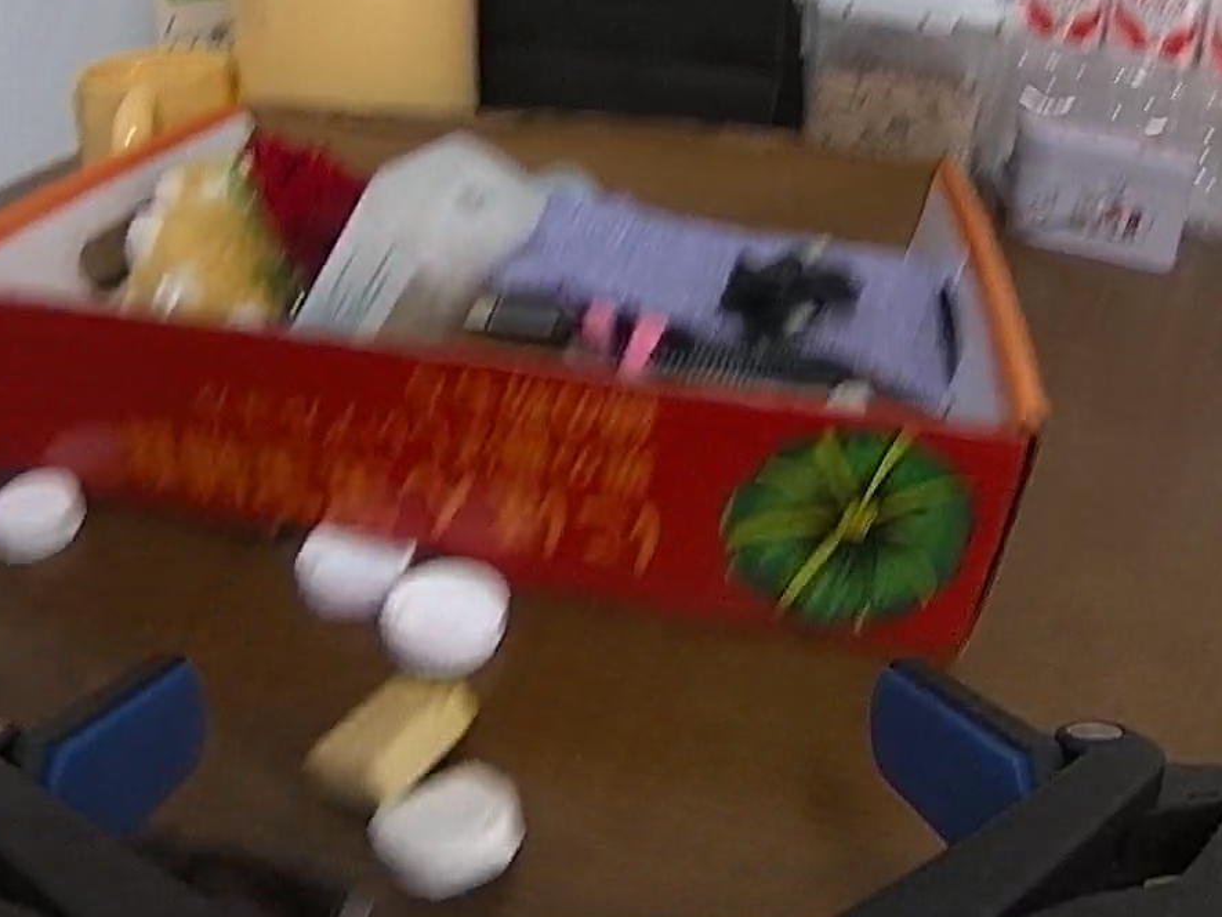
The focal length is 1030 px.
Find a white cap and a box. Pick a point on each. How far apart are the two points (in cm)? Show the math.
White cap: pixel (443, 619), depth ≈ 24.8 cm
Box: pixel (765, 513), depth ≈ 23.4 cm
Gap across the image ≈ 8.1 cm
Depth gap = 24.8 - 23.4 = 1.4 cm
Distance = sqrt(gap across the image^2 + depth gap^2) = sqrt(8.1^2 + 1.4^2) = 8.2 cm
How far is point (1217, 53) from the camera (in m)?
0.49
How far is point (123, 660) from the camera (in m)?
0.24
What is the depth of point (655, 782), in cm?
21.6
